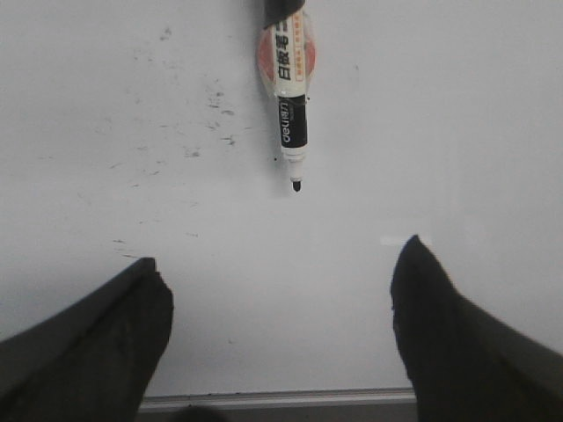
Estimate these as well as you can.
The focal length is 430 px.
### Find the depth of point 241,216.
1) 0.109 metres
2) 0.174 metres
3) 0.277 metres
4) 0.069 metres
3) 0.277 metres

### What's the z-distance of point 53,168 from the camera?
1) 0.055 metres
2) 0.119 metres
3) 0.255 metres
3) 0.255 metres

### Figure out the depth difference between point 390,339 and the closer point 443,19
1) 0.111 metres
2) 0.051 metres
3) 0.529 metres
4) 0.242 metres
1) 0.111 metres

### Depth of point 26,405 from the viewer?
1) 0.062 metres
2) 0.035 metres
1) 0.062 metres

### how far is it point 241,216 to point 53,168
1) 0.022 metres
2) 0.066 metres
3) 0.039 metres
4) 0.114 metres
4) 0.114 metres

